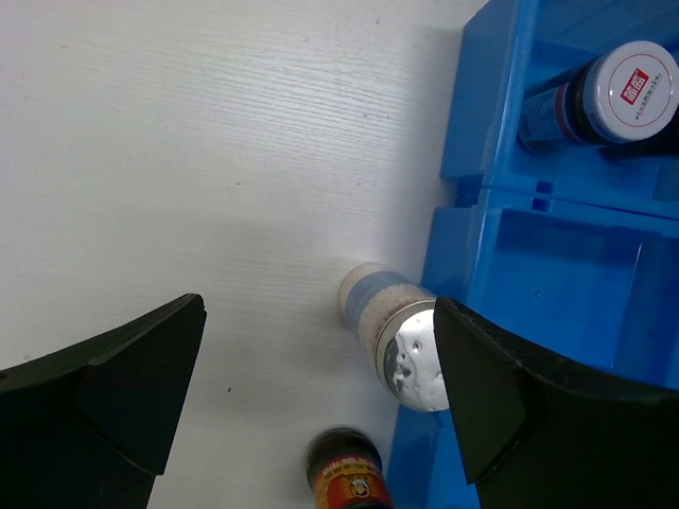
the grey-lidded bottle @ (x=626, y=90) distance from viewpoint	261 mm
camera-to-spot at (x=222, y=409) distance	358 mm
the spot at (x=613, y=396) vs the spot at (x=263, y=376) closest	the spot at (x=613, y=396)
